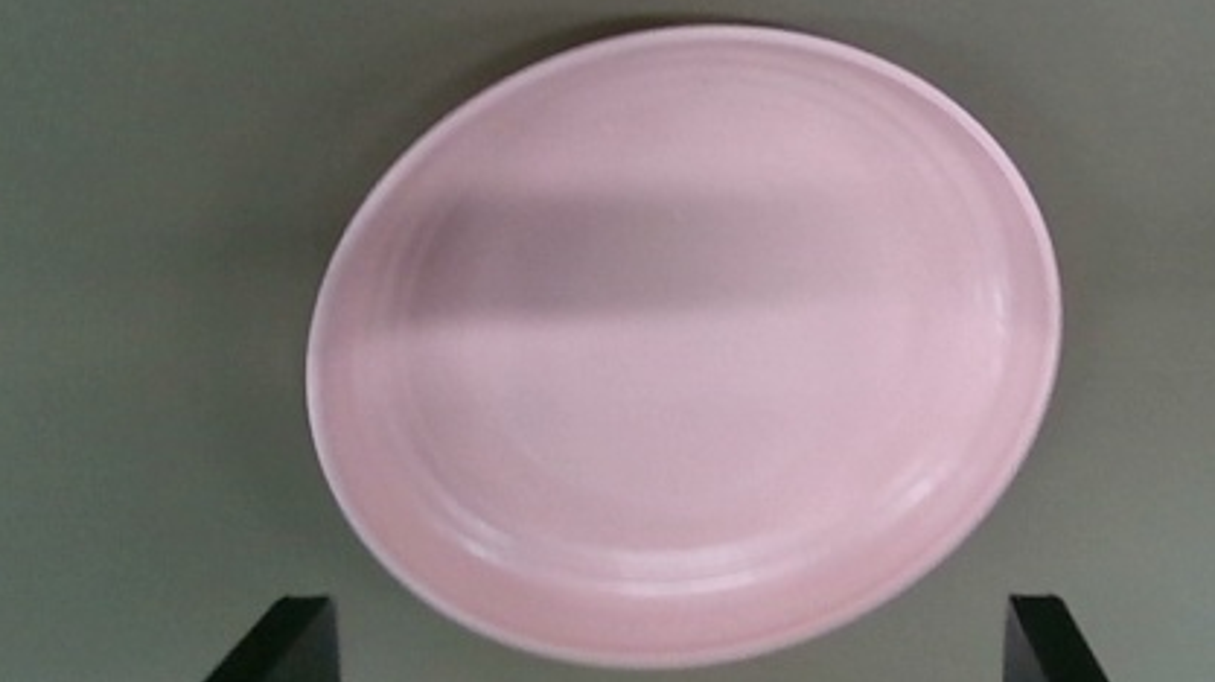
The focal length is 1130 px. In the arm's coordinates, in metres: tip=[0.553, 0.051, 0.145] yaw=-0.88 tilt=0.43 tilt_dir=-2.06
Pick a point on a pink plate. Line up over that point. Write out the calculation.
Pink plate: pixel (686, 339)
Spot straight below the gripper: (606, 174)
Gap right in the image ≈ 0.019 m
Gap up in the image ≈ -0.053 m
Image right, in the arm's axes = (cos(yaw), sin(yaw)) = (cos(-0.88), sin(-0.88)) = (0.637, -0.771)
Image up, in the arm's axes = (-sin(yaw), cos(yaw)) = (0.771, 0.637)
Move = gap right × image right + gap up × image up = 0.019 × (0.637, -0.771) + (-0.053) × (0.771, 0.637) = (-0.029, -0.048) m
Target = tip + move = (0.553, 0.051) + (-0.029, -0.048) = (0.524, 0.003) m
Length of the move = √((-0.029)² + (-0.048)²) = 0.056 m
Lined up already (within 0.02 m)? 0.056 ≥ 0.02, so no
